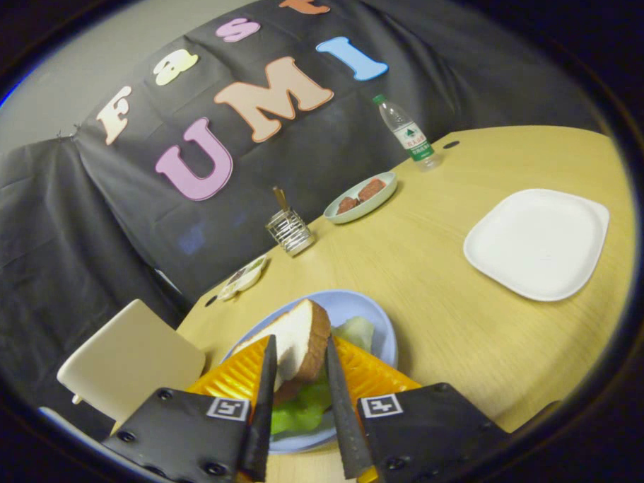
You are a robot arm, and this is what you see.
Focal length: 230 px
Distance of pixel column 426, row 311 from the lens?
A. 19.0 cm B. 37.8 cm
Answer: A. 19.0 cm
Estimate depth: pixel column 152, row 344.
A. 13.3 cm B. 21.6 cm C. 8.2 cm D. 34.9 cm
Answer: B. 21.6 cm
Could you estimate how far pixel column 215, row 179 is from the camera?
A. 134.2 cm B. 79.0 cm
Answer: B. 79.0 cm
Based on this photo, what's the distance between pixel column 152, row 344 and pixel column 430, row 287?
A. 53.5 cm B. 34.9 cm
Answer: B. 34.9 cm
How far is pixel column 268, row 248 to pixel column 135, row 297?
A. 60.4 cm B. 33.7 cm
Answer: A. 60.4 cm
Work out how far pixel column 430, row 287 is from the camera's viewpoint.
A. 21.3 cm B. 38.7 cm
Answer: A. 21.3 cm
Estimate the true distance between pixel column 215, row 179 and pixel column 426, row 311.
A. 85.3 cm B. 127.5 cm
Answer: A. 85.3 cm
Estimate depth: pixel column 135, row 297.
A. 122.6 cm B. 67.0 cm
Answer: B. 67.0 cm
